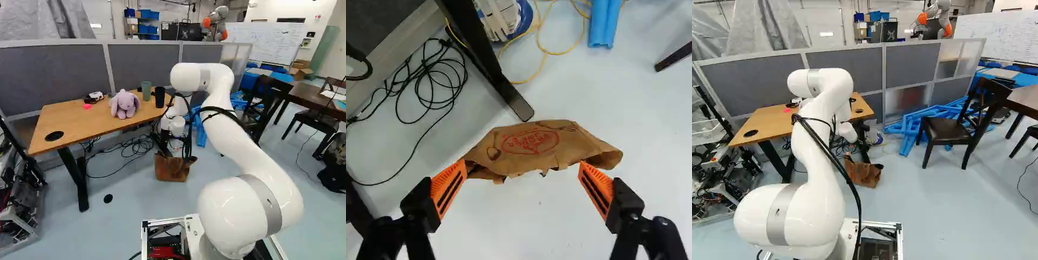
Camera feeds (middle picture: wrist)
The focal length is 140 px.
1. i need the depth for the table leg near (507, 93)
24 inches
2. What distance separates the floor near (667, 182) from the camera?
22 inches
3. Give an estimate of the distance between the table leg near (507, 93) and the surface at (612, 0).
23 inches
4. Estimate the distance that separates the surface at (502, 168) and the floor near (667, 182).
28 inches
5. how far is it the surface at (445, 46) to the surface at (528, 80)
17 inches
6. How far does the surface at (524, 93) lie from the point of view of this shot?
26 inches
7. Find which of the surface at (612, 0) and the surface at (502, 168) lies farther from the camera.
The surface at (612, 0)
